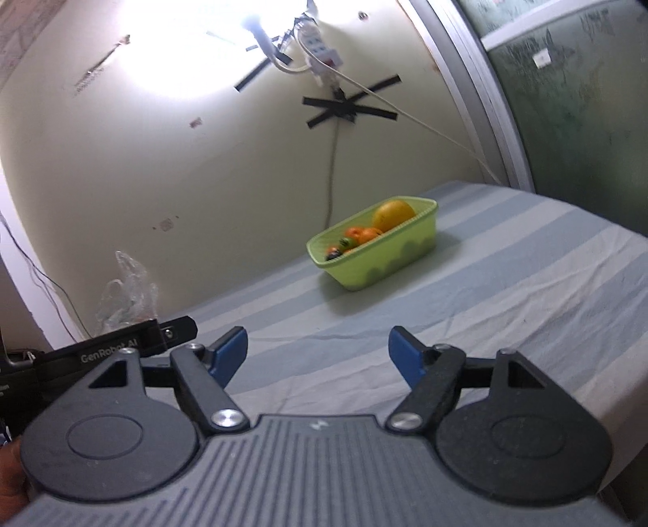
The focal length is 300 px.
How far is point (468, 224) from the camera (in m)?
0.379
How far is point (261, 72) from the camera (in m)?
0.578
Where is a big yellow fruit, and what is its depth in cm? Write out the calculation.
Location: (392, 213)
Opposite edges: (372, 224), (408, 204)
Size in pixels = sqrt((408 - 372)^2 + (224 - 204)^2) = 41 px
Real size: about 5.9 cm
Depth = focal length * real size / size in pixels = 300 * 5.9 / 41 = 43.2 cm
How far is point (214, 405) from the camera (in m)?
0.061
